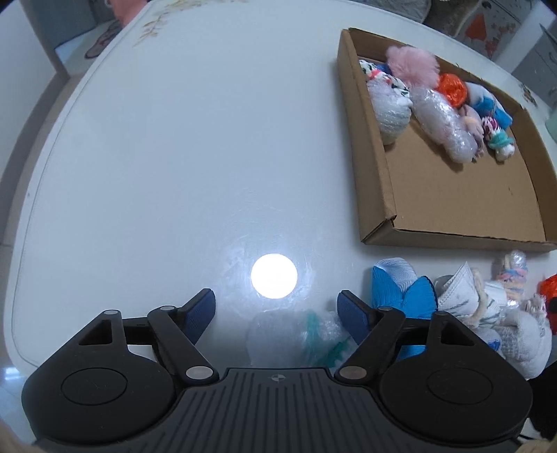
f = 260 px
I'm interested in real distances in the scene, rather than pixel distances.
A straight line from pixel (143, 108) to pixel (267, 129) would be 11.8 cm long.
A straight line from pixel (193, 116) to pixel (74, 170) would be 12.1 cm long.
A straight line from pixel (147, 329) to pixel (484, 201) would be 30.2 cm long.
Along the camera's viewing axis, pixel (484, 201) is 20.2 cm out.
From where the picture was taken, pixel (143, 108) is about 18.9 cm away.
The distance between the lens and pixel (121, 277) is 15.9 cm.
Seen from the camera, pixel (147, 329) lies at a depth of 8.7 cm.
